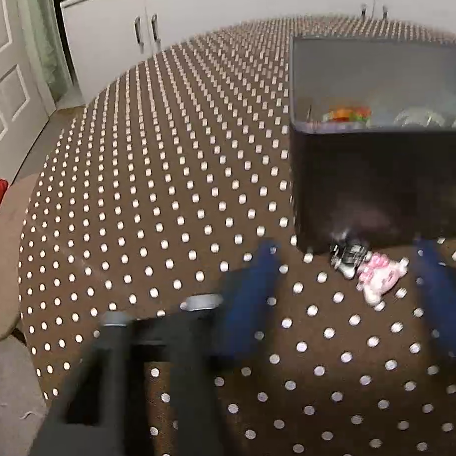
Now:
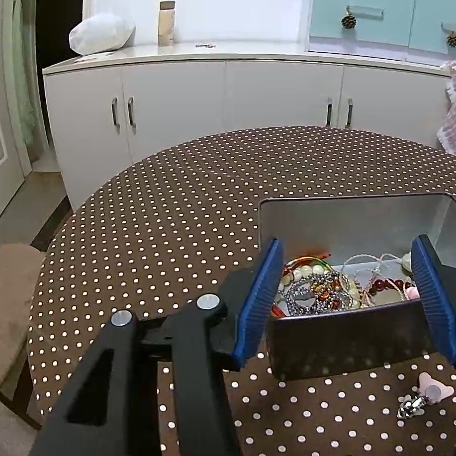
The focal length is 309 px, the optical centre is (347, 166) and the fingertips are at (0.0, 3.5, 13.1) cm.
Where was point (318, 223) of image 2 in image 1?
[358, 75]
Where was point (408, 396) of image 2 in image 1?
out of view
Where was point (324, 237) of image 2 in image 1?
[365, 96]
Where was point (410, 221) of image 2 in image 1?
out of view
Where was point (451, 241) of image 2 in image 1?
out of view
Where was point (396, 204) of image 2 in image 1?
[447, 61]
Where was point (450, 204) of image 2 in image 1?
out of view
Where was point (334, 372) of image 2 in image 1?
[375, 244]
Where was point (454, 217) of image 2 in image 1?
out of view
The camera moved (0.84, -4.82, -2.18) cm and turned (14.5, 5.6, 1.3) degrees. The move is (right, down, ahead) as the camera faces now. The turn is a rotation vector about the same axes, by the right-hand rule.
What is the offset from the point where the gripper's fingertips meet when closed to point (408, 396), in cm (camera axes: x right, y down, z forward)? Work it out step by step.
Match in image 1: out of view, so can't triangulate
Depth: about 13.7 cm
Right of the camera: about 3.5 cm
Down from the camera: about 13.1 cm
Offset = (right, down, depth) - fingertips = (3.5, 13.1, 13.7) - (0.0, 3.5, 13.1) = (3.5, 9.6, 0.6) cm
Would closing now pinch that exact spot? no
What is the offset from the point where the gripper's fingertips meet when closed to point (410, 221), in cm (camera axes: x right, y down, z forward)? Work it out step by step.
Match in image 1: out of view, so can't triangulate
Depth: about 22.7 cm
Right of the camera: about 4.8 cm
Down from the camera: about 4.1 cm
Offset = (right, down, depth) - fingertips = (4.8, 4.1, 22.7) - (0.0, 3.5, 13.1) = (4.8, 0.6, 9.6) cm
Would closing now pinch that exact spot? no
